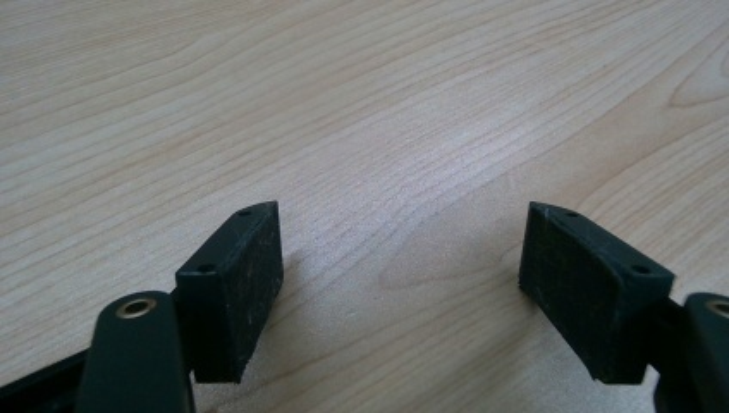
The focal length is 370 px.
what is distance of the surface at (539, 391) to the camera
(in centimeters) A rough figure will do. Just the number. 9
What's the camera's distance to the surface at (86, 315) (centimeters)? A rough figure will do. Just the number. 10
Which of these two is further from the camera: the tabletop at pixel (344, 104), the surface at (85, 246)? tabletop at pixel (344, 104)
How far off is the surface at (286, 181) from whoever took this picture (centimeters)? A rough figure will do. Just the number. 12
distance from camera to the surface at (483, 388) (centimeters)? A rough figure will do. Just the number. 9
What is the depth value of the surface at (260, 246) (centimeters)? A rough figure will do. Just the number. 8
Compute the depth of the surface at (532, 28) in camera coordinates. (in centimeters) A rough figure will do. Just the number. 16
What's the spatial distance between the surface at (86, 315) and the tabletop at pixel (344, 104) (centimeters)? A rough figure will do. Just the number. 10
